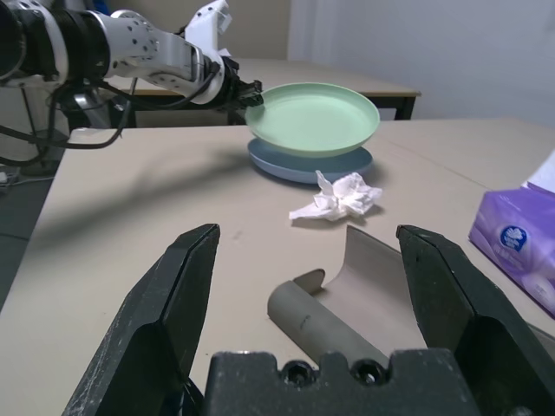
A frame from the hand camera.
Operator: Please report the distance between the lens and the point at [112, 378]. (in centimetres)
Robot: Around 6.2 centimetres.
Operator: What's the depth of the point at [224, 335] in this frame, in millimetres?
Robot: 230 millimetres or so.
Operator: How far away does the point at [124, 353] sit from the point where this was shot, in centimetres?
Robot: Around 6.7 centimetres.
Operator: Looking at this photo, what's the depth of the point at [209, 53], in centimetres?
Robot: I'd say 43.6 centimetres.
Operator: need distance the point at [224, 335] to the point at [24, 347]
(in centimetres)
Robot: Looks like 12.1 centimetres.
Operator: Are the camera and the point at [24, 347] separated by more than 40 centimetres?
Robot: no
